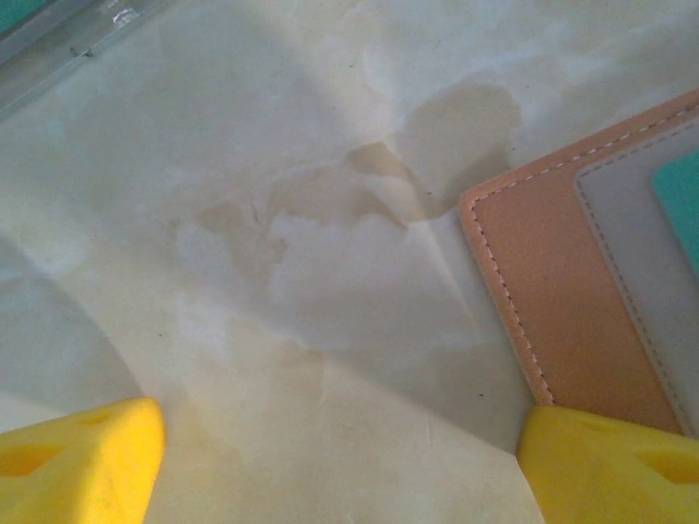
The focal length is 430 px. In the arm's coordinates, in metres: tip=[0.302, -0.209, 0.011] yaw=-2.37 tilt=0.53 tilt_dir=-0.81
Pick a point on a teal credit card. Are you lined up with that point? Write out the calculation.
Teal credit card: pixel (675, 182)
Going straight down, the gripper lands at: (345, 421)
Gap right in the picture ≈ 0.066 m
Gap up in the picture ≈ 0.051 m
Picture right, in the arm's axes = (cos(yaw), sin(yaw)) = (cos(-2.37), sin(-2.37)) = (-0.717, -0.697)
Picture up, in the arm's axes = (-sin(yaw), cos(yaw)) = (0.697, -0.717)
Move = gap right × picture right + gap up × picture up = 0.066 × (-0.717, -0.697) + 0.051 × (0.697, -0.717) = (-0.012, -0.083) m
Goal = tip + move = (0.302, -0.209) + (-0.012, -0.083) = (0.290, -0.292) m
Length of the move = √((-0.012)² + (-0.083)²) = 0.084 m
Lined up (within 0.02 m)? 0.084 ≥ 0.02, so no
